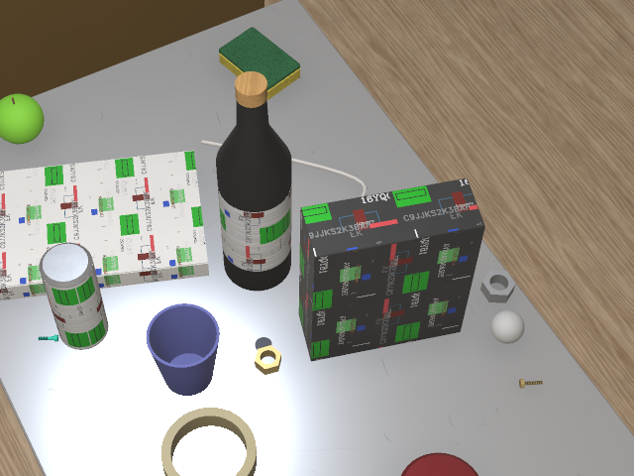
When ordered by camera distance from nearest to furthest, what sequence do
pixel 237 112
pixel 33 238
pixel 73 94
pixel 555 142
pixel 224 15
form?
pixel 237 112 → pixel 33 238 → pixel 73 94 → pixel 224 15 → pixel 555 142

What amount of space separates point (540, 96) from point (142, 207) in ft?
3.974

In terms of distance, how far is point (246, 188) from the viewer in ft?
3.883

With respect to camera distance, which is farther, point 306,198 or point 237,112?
point 306,198

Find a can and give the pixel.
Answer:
[74,296]

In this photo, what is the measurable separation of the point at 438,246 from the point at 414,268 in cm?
3.8

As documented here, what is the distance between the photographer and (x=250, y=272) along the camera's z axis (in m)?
1.307

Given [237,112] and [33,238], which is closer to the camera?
[237,112]

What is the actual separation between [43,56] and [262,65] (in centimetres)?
31.8

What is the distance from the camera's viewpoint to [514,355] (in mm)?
1298

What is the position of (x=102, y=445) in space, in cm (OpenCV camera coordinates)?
(-21.9, 21.2, 122.9)

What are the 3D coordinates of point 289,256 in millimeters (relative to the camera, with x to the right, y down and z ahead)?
(-30, 20, 1329)

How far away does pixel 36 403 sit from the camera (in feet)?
4.117

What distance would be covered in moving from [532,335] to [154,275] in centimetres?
42.0

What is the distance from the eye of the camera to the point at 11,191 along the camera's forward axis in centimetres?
137.6

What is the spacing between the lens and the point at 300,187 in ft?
4.657

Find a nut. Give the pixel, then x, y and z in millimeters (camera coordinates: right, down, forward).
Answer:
[270, 353], at (-49, 123, 1285)

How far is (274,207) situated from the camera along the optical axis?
1218mm

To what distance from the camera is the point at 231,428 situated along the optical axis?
123.6cm
